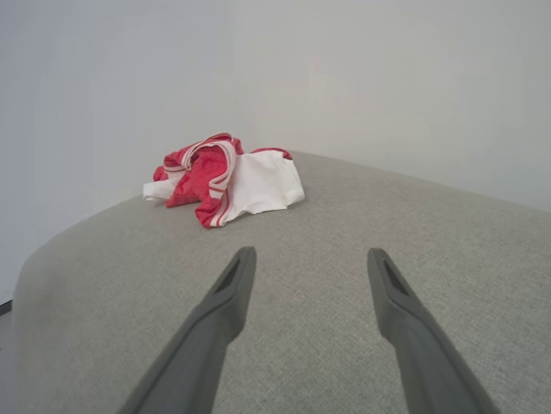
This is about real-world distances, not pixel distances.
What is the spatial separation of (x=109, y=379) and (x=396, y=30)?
2.048 feet

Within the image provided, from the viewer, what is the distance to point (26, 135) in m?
0.875

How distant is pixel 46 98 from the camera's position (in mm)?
863

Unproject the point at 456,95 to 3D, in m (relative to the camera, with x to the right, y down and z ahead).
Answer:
(0.316, -0.196, 0.462)

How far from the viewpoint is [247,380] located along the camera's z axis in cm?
19.0

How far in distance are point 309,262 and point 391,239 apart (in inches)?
3.33

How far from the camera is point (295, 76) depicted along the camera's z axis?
2.286ft

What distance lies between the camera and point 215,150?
0.397 metres

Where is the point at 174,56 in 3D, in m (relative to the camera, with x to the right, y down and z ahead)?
(-0.294, -0.442, 0.857)

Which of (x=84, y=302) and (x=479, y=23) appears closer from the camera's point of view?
(x=84, y=302)

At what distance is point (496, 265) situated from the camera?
0.712 feet

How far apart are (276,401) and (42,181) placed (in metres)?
1.070

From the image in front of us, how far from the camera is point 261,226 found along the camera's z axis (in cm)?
33.8

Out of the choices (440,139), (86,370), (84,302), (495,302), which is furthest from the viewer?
(440,139)

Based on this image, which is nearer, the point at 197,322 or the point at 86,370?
the point at 197,322

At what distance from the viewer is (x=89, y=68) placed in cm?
86.5

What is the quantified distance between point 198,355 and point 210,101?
90.7 centimetres

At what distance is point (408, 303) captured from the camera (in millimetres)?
77

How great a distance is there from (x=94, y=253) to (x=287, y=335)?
297 millimetres

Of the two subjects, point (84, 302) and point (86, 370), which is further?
point (84, 302)

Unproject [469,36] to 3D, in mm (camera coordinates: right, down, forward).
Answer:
(306, -272, 411)

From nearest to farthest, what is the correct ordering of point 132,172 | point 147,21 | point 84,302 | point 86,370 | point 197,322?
point 197,322
point 86,370
point 84,302
point 147,21
point 132,172

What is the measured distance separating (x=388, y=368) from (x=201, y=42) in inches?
35.93
